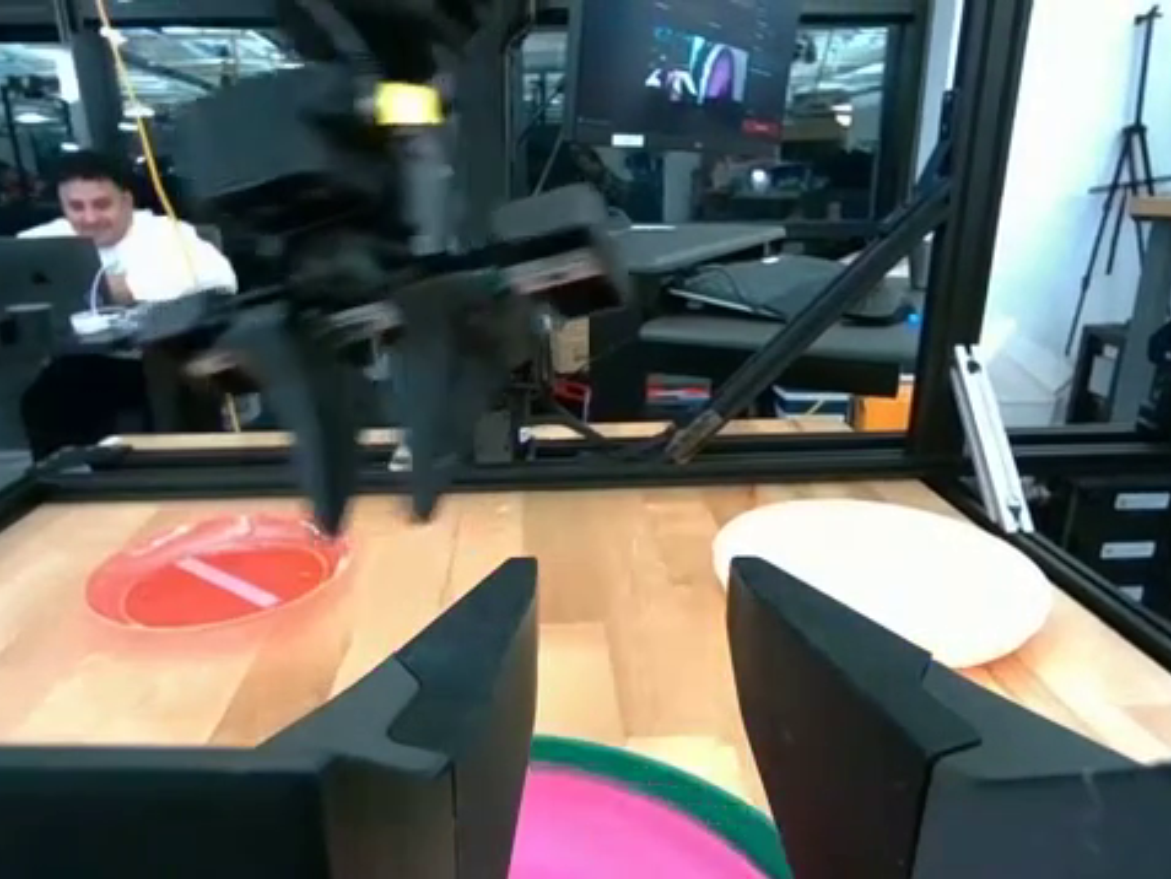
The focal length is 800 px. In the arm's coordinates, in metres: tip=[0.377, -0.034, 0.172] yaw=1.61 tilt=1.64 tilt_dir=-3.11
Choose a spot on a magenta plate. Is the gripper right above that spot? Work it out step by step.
Magenta plate: pixel (627, 823)
Going straight down, the gripper lands: below the picture
Gap right in the picture ≈ 0.015 m
Gap up in the picture ≈ 0.124 m
Picture right, in the arm's axes = (cos(yaw), sin(yaw)) = (cos(1.61), sin(1.61)) = (-0.039, 0.999)
Picture up, in the arm's axes = (-sin(yaw), cos(yaw)) = (-0.999, -0.039)
Move = gap right × picture right + gap up × picture up = 0.015 × (-0.039, 0.999) + 0.124 × (-0.999, -0.039) = (-0.124, 0.010) m
Target = tip + move = (0.377, -0.034) + (-0.124, 0.010) = (0.253, -0.024) m
Length of the move = √((-0.124)² + 0.010²) = 0.124 m
Lined up (within 0.02 m)? 0.124 ≥ 0.02, so no
